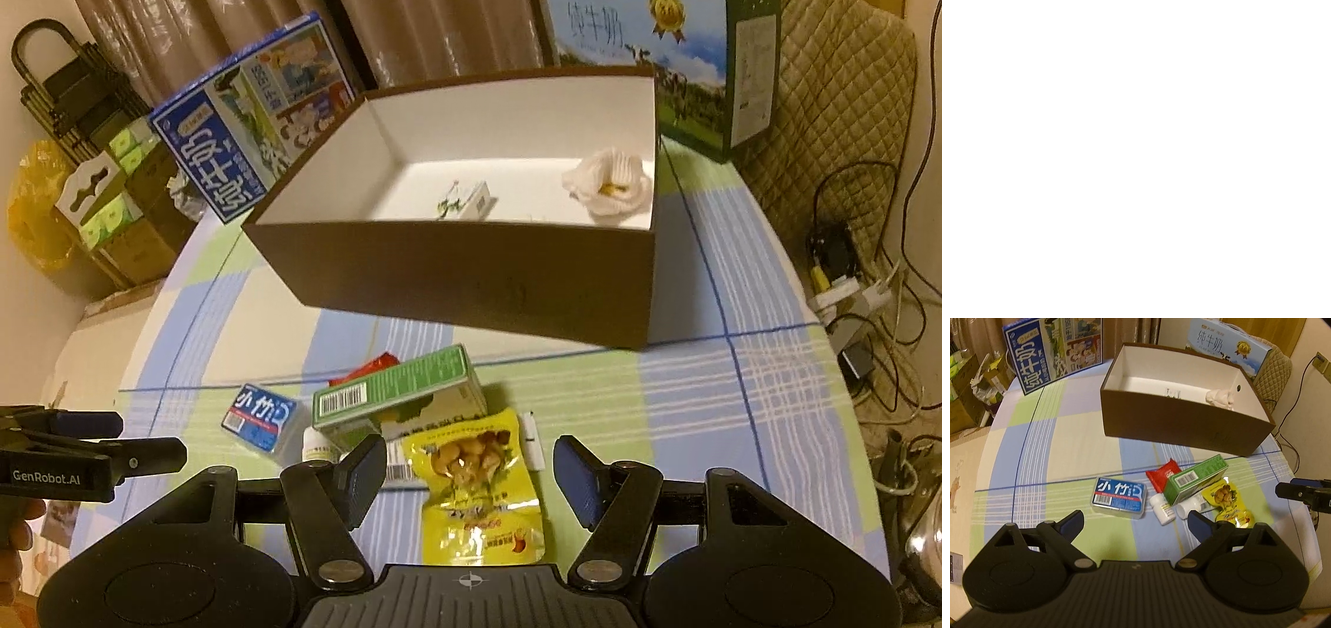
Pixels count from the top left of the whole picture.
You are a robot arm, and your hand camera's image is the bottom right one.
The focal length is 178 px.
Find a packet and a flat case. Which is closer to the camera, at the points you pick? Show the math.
Packet: pixel (1162, 475), depth ~ 30.8 cm
Flat case: pixel (1119, 498), depth ~ 26.8 cm
Compare the depths: 26.8 < 30.8
Answer: flat case
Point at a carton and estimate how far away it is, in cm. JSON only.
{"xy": [1195, 482], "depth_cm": 26.2}
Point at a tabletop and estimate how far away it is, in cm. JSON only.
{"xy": [1074, 442], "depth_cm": 34.9}
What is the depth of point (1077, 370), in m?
0.476
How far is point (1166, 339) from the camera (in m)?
1.013
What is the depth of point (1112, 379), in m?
0.332
